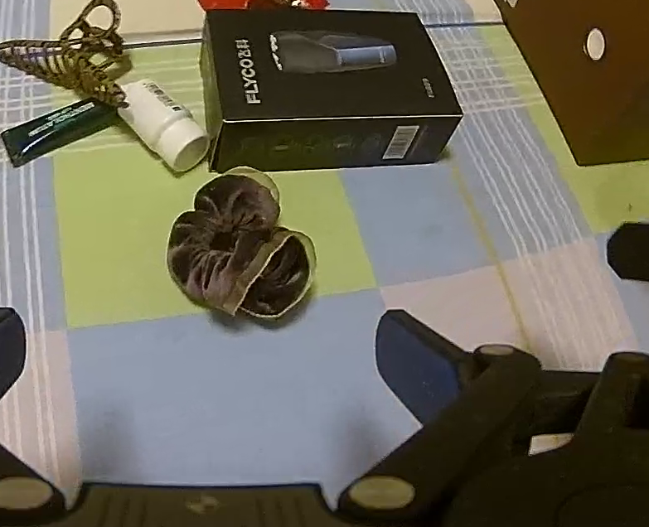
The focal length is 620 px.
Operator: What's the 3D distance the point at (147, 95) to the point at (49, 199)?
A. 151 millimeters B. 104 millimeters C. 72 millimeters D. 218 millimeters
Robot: C
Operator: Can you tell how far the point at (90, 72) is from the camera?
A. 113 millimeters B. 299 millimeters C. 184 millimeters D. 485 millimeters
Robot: B
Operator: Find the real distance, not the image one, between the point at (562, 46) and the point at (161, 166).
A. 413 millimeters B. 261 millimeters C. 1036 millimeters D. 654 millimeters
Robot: B
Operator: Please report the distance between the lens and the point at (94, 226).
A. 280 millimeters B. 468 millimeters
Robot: A
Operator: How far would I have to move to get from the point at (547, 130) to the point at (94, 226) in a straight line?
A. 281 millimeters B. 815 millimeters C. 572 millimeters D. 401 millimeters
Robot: A
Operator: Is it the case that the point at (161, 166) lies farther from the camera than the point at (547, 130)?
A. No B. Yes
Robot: A
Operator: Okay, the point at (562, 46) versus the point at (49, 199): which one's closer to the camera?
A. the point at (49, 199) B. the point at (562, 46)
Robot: A
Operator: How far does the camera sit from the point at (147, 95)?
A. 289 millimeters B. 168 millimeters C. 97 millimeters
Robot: A
